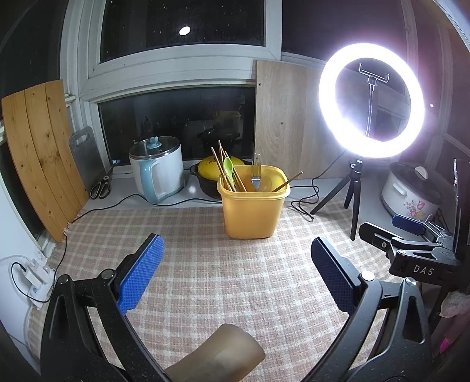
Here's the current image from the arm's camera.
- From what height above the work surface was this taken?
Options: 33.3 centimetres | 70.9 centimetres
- 33.3 centimetres
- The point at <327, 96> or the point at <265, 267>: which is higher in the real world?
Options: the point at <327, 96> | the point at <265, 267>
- the point at <327, 96>
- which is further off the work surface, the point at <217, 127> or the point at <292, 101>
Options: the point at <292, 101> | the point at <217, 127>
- the point at <292, 101>
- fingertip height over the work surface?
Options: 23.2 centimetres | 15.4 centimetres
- 23.2 centimetres
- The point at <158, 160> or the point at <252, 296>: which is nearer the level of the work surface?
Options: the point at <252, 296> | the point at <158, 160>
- the point at <252, 296>
